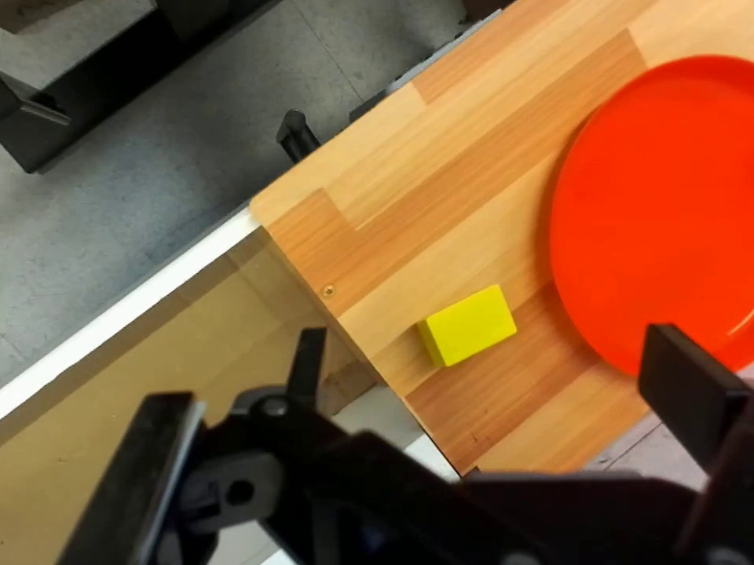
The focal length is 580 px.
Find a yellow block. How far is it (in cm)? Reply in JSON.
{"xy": [472, 324], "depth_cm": 29.0}
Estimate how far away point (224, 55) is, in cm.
79.9
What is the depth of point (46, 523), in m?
0.379
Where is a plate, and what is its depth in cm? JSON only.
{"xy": [695, 213], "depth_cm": 33.4}
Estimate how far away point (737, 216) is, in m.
0.339
